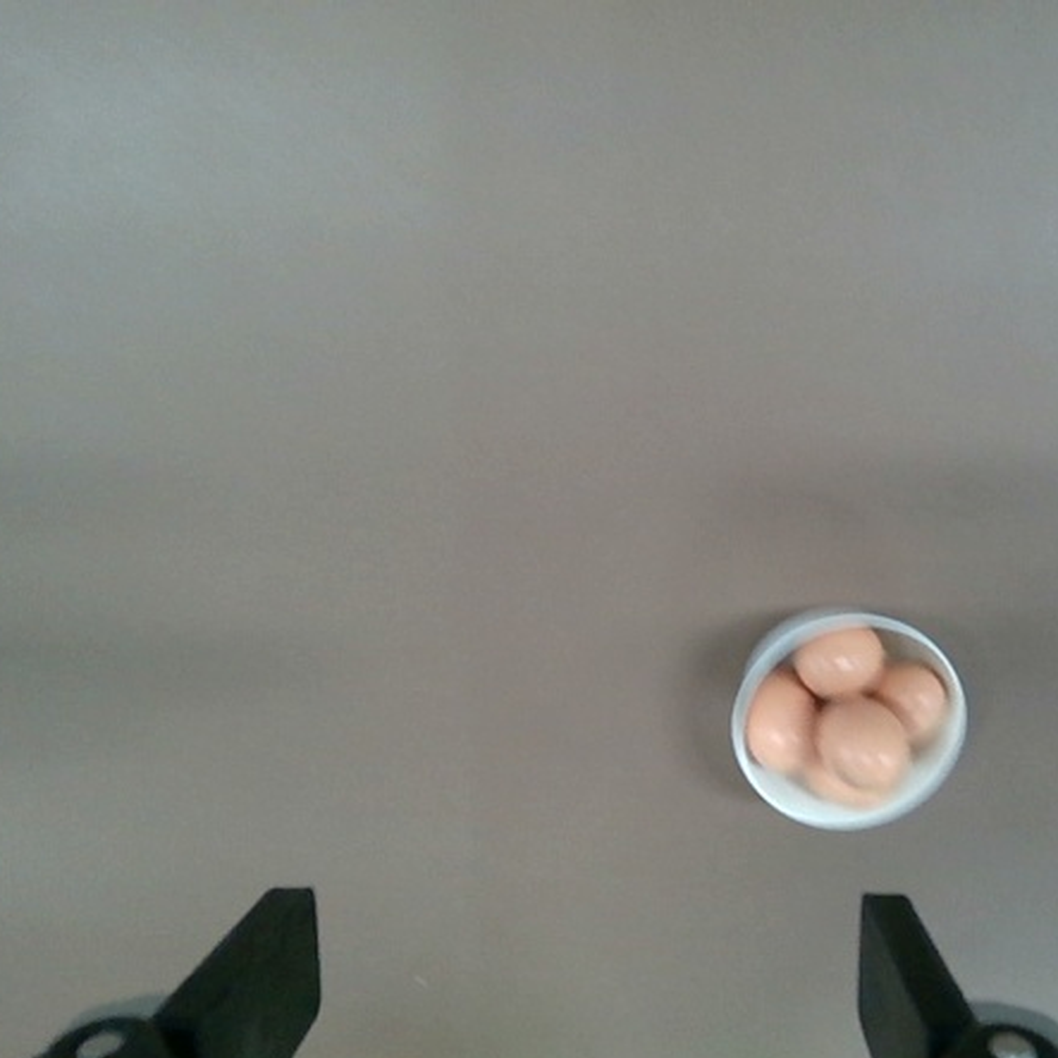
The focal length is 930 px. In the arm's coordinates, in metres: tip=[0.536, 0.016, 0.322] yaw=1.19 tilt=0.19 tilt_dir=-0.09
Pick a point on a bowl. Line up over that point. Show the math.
Bowl: pixel (903, 643)
Spot straight below the gripper: (594, 510)
Gap right in the picture ≈ 0.161 m
Gap up in the picture ≈ -0.073 m
Picture right, in the arm's axes = (cos(yaw), sin(yaw)) = (cos(1.19), sin(1.19)) = (0.372, 0.928)
Picture up, in the arm's axes = (-sin(yaw), cos(yaw)) = (-0.928, 0.372)
Move = gap right × picture right + gap up × picture up = 0.161 × (0.372, 0.928) + (-0.073) × (-0.928, 0.372) = (0.128, 0.122) m
Target = tip + move = (0.536, 0.016) + (0.128, 0.122) = (0.664, 0.138) m
Distance to move = √(0.128² + 0.122²) = 0.177 m
Lined up to begin with (within 0.02 m)? 0.177 ≥ 0.02, so no
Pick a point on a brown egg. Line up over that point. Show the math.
Brown egg: pixel (839, 662)
Spot straight below the gripper: (594, 510)
Gap right in the picture ≈ 0.119 m
Gap up in the picture ≈ -0.071 m
Picture right, in the arm's axes = (cos(yaw), sin(yaw)) = (cos(1.19), sin(1.19)) = (0.372, 0.928)
Picture up, in the arm's axes = (-sin(yaw), cos(yaw)) = (-0.928, 0.372)
Move = gap right × picture right + gap up × picture up = 0.119 × (0.372, 0.928) + (-0.071) × (-0.928, 0.372) = (0.110, 0.084) m
Target = tip + move = (0.536, 0.016) + (0.110, 0.084) = (0.646, 0.100) m
Distance to move = √(0.110² + 0.084²) = 0.138 m
Lined up to begin with (within 0.02 m)? 0.138 ≥ 0.02, so no
